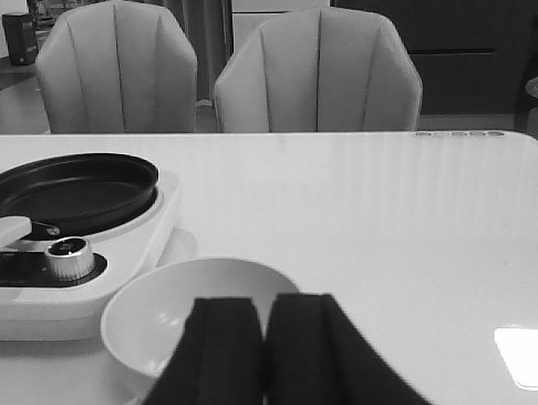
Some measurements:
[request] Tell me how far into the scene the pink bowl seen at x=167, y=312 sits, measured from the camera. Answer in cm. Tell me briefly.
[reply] Estimated at 39.2 centimetres.
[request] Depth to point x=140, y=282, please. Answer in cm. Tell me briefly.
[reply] Point x=140, y=282 sits about 38.5 centimetres away.
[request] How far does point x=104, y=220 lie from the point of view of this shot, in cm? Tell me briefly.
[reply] Looks like 45.6 centimetres.
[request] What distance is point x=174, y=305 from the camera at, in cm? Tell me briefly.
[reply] Around 39.6 centimetres.
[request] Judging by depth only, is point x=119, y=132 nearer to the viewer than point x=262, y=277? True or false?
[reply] false
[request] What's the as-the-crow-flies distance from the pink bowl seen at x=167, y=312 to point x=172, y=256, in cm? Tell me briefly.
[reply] Just about 14.2 centimetres.
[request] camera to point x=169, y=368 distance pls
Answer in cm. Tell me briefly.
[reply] Looks like 8.5 centimetres.
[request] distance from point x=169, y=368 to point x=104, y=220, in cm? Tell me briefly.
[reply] Just about 39.0 centimetres.
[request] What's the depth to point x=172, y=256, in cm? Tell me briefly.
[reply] Looks like 53.0 centimetres.
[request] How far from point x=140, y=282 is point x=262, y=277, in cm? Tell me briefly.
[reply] roughly 8.7 centimetres
